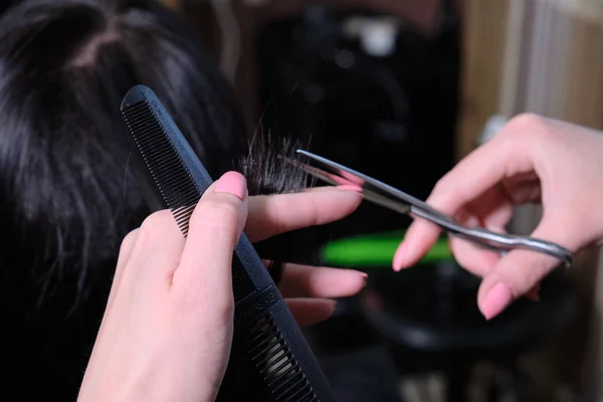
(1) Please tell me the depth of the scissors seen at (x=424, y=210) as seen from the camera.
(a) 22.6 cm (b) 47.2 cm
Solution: b
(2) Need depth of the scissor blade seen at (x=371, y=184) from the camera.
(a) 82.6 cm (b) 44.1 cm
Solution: b
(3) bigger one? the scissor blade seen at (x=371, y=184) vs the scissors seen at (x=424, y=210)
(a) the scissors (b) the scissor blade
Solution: a
